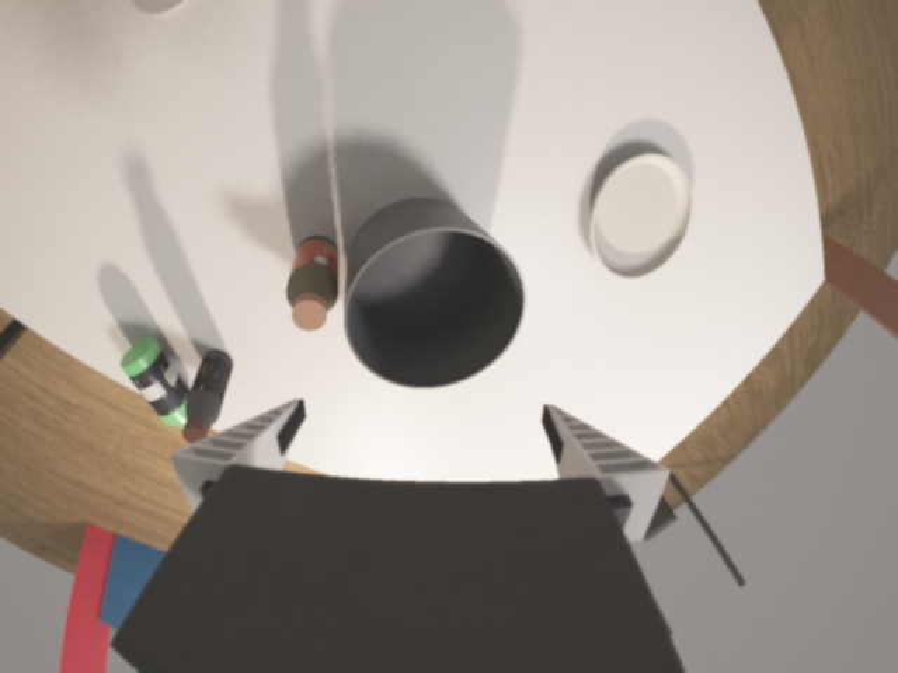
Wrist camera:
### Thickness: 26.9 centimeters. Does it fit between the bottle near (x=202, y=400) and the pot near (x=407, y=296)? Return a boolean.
false

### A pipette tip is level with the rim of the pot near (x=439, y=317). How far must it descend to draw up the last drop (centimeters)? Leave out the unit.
11.1

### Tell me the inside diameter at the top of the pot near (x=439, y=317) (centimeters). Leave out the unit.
16.8

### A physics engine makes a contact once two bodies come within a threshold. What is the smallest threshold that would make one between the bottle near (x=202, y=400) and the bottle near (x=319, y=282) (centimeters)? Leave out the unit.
15.8

